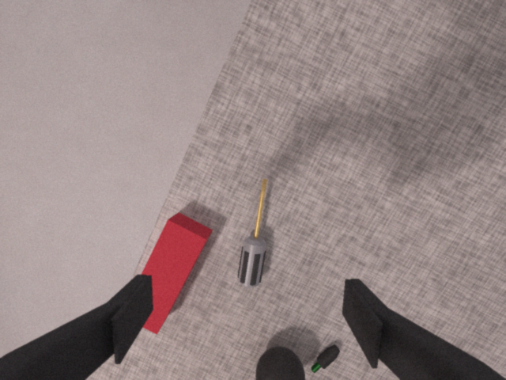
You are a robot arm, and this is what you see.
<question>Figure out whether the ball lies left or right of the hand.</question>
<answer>Right</answer>
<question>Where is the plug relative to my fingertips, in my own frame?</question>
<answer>Right: 6.9 centimeters, down: 11.9 centimeters, forward: 8.7 centimeters</answer>
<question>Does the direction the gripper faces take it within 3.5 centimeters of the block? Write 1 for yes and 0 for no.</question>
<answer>0</answer>
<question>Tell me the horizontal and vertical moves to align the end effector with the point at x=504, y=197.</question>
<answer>Right: 21.2 centimeters, up: 2.8 centimeters</answer>
